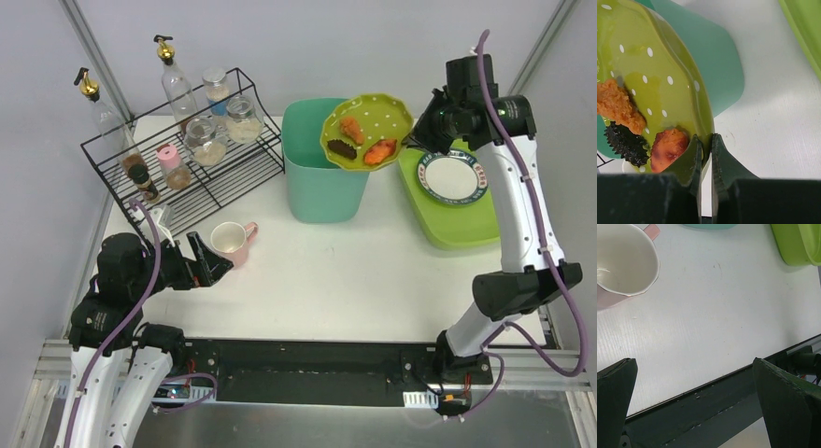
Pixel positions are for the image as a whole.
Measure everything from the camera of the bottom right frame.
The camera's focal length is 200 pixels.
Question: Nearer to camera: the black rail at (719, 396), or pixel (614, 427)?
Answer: pixel (614, 427)

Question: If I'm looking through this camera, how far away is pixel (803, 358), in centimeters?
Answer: 58.7 cm

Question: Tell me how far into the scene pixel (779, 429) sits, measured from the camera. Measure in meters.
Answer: 0.104 m

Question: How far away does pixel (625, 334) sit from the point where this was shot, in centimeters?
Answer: 31.1 cm

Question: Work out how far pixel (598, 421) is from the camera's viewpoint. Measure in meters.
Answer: 0.090 m

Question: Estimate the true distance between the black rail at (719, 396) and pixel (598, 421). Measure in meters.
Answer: 0.356 m

